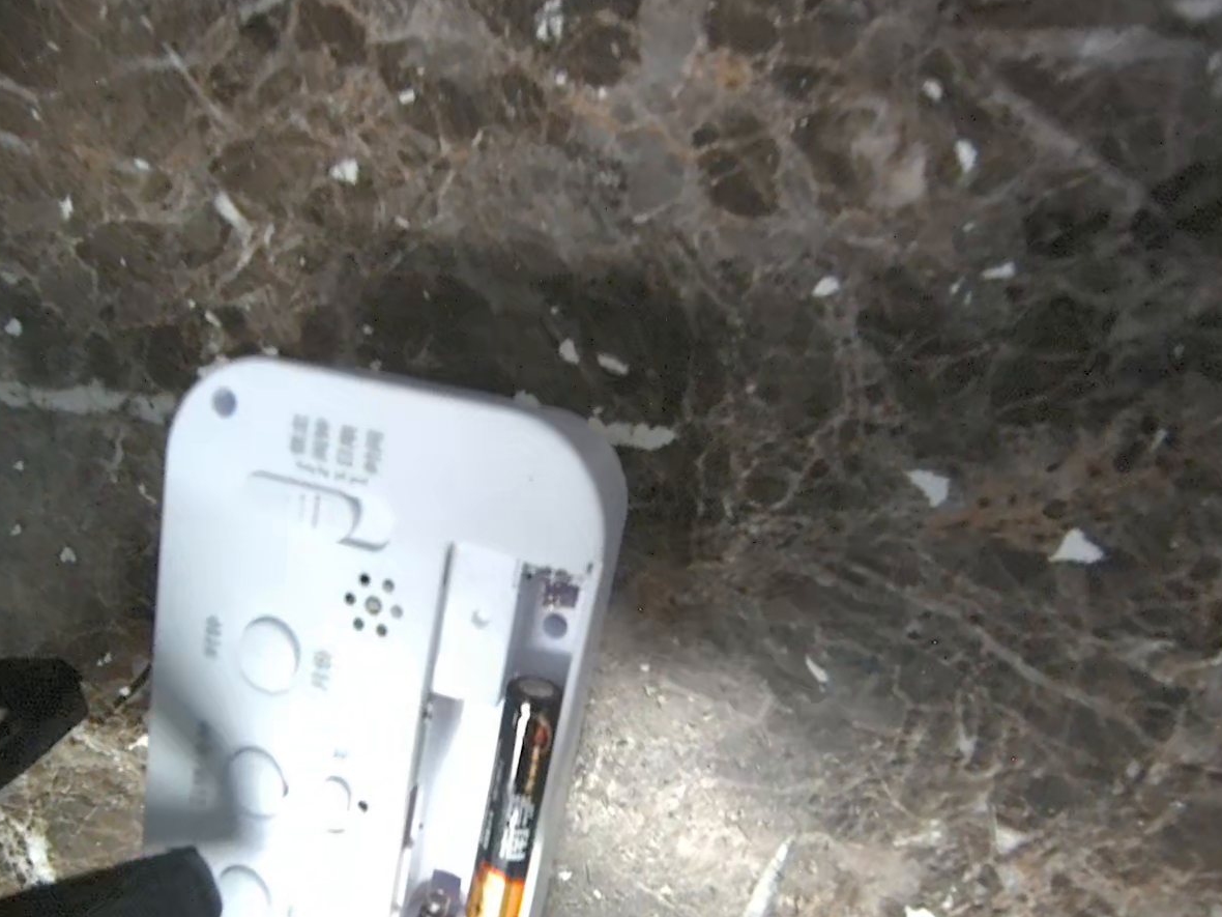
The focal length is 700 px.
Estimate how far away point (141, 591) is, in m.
0.178
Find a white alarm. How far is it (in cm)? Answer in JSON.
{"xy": [393, 525], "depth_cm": 10.9}
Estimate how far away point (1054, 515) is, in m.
0.131
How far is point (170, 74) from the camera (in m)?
0.153
